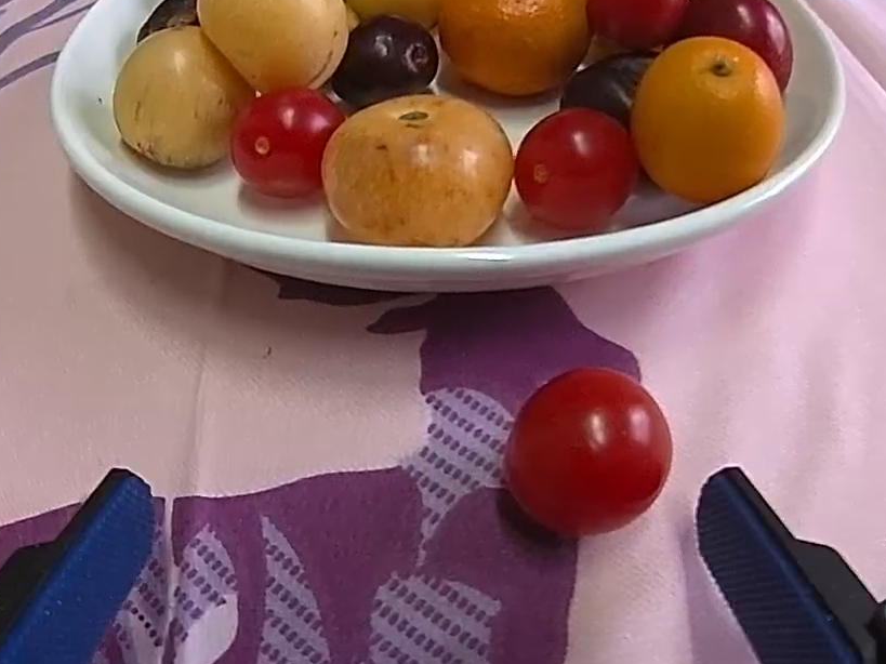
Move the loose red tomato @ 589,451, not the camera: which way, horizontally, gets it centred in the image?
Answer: left
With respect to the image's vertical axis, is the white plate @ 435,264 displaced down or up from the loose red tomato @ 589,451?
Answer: up
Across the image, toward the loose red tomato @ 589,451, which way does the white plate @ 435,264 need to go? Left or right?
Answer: right
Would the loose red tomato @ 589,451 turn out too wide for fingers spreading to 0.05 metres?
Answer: no
